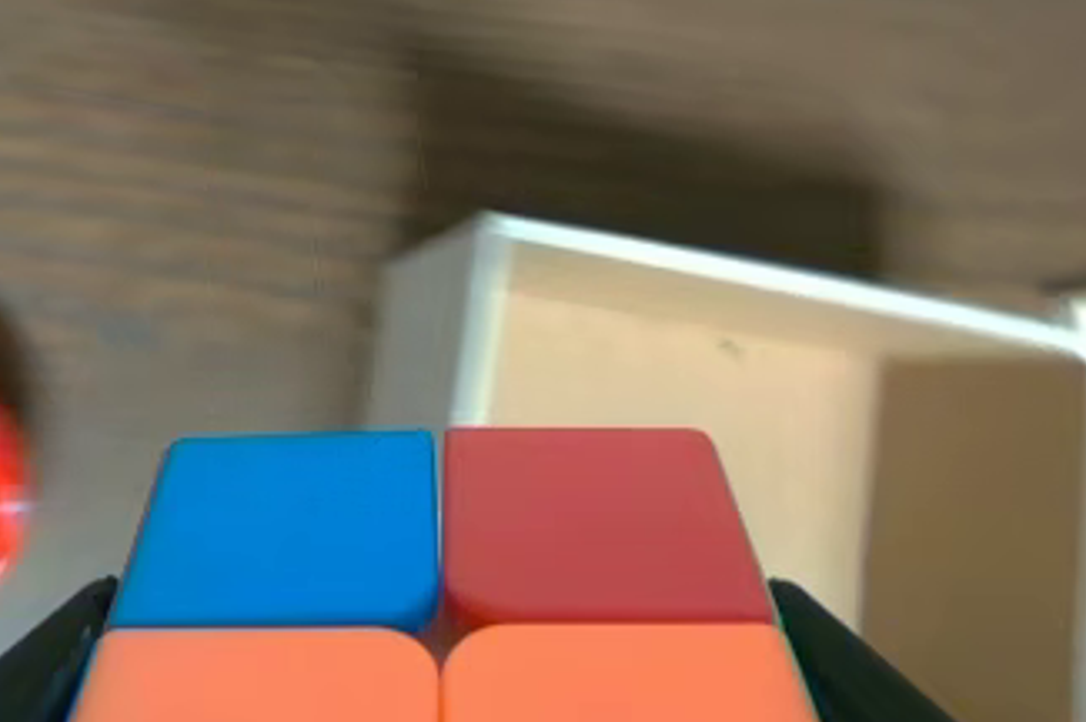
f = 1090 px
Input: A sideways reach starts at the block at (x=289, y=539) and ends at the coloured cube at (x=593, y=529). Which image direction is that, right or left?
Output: Right.
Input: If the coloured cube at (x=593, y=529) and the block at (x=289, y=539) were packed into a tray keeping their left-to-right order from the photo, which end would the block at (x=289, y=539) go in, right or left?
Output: Left.
